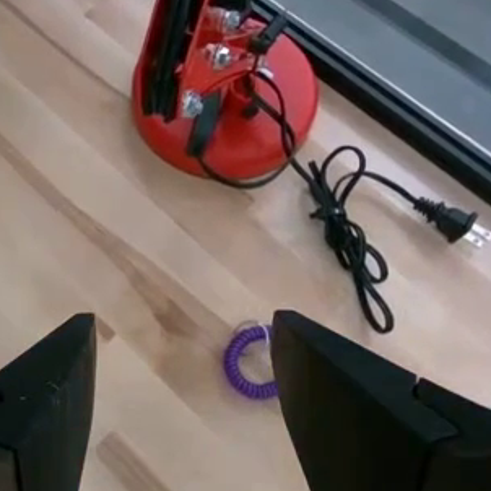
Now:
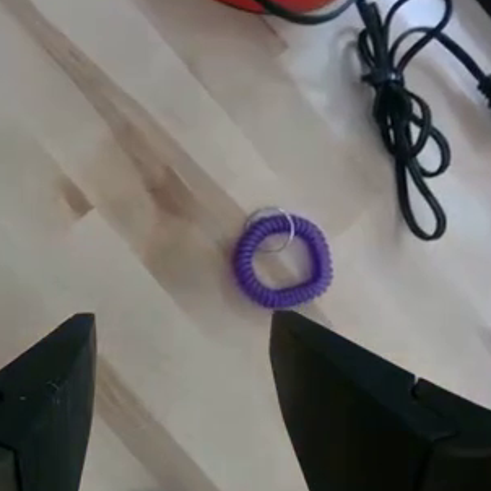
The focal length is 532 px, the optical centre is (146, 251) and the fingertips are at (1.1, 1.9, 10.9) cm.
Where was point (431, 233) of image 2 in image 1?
[384, 327]
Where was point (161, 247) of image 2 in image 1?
[169, 360]
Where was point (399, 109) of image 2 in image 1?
[344, 235]
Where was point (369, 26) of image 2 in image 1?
[310, 179]
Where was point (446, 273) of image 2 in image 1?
[411, 358]
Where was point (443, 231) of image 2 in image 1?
[392, 324]
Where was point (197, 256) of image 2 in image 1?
[197, 363]
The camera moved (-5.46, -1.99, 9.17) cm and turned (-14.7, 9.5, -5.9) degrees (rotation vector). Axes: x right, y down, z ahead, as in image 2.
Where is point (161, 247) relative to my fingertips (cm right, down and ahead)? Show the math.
In image 1: (169, 360)
Lens distortion: small
Without the rotation = (169, 360) rotated by (14.7, -9.5, 5.9) degrees = (76, 219)
Shift in x = 76 - 161 = -85 px
Pixels from centre = 76 - 146 = -70 px
Depth = (focal length * move right - pixels from centre * move ahead) / shift = (532 * (-5.46) - (-70) * 9.17) / (-85) = (-2904.72 - (-641.9)) / (-85) = -2262.82 / (-85) = 26.6 cm
Right of the camera = (x - centre x) * depth / focal length = (161 - 146) * 26.6 / 532 = 0.8 cm
Down from the camera = (y - centre y) * depth / focal length = (247 - 251) * 26.6 / 532 = -0.2 cm
From the fingertips = (right, down, depth) - fingertips = (0.8, -0.2, 26.6) - (1.1, 1.9, 10.9) = (-0.3, -2.1, 15.7) cm
Between the fingers? no
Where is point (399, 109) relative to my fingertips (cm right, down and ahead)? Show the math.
In image 1: (344, 235)
Lens distortion: small
Without the rotation = (344, 235) rotated by (14.7, -9.5, 5.9) degrees = (261, 114)
Shift in x = 261 - 399 = -138 px
Pixels from centre = 261 - 146 = 115 px
Depth = (focal length * move right - pixels from centre * move ahead) / shift = (532 * (-5.46) - 115 * 9.17) / (-138) = (-2904.72 - 1054.55) / (-138) = -3959.27 / (-138) = 28.7 cm
Right of the camera = (x - centre x) * depth / focal length = (399 - 146) * 28.7 / 532 = 13.6 cm
Down from the camera = (y - centre y) * depth / focal length = (109 - 251) * 28.7 / 532 = -7.7 cm
From the fingertips = (right, down, depth) - fingertips = (13.6, -7.7, 28.7) - (1.1, 1.9, 10.9) = (12.5, -9.6, 17.8) cm
Between the fingers? no
